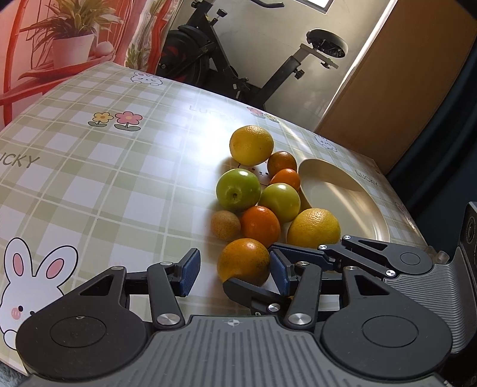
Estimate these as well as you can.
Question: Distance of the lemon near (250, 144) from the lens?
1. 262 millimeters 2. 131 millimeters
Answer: 1.

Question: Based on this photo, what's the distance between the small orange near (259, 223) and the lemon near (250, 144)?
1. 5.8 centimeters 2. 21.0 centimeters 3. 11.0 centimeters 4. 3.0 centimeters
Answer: 3.

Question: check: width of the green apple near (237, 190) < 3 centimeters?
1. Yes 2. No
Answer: 2.

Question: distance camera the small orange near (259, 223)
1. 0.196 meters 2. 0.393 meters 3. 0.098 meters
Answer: 1.

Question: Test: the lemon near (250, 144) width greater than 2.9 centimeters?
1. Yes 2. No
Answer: 1.

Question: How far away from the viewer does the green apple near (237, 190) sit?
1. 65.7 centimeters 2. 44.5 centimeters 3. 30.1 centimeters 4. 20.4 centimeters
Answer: 4.

